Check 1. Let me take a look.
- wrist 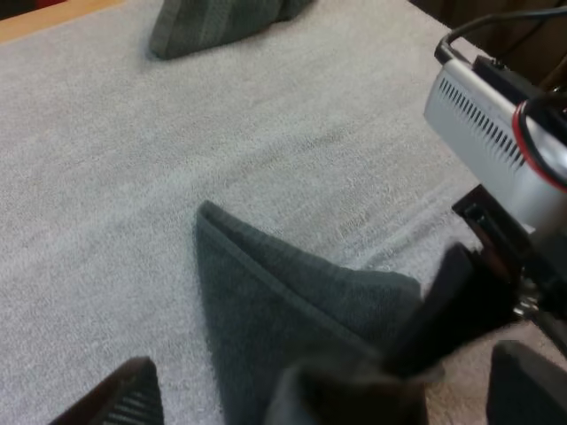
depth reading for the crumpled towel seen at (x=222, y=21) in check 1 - 53.0 centimetres.
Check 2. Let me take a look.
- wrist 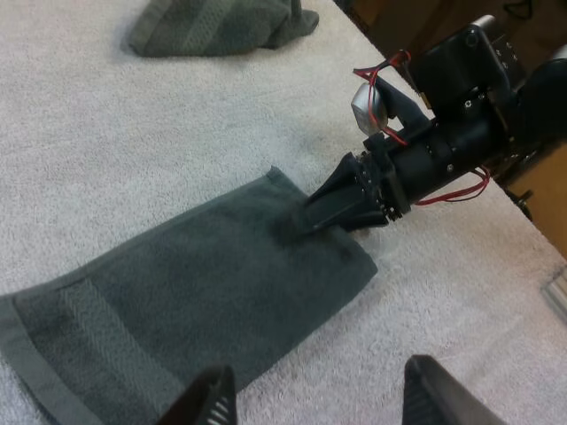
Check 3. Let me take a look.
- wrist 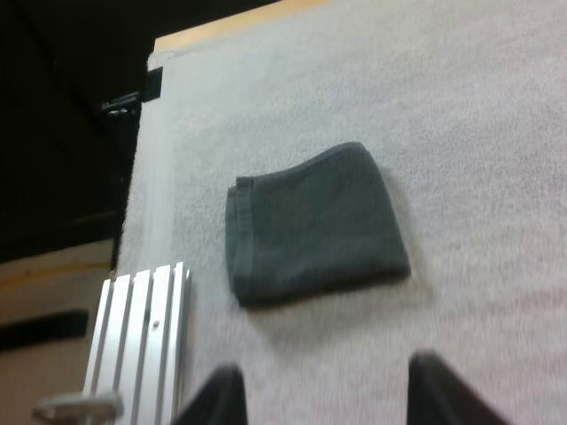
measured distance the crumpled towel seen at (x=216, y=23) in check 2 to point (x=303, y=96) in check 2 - 11.6 centimetres.
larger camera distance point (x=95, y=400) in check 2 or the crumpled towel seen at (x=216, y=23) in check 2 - The crumpled towel seen at (x=216, y=23) in check 2.
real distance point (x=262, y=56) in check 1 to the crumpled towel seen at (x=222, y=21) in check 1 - 5.1 centimetres.
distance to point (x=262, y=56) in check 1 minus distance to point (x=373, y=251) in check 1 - 8.8 centimetres.
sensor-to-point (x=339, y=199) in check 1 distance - 46.3 centimetres.
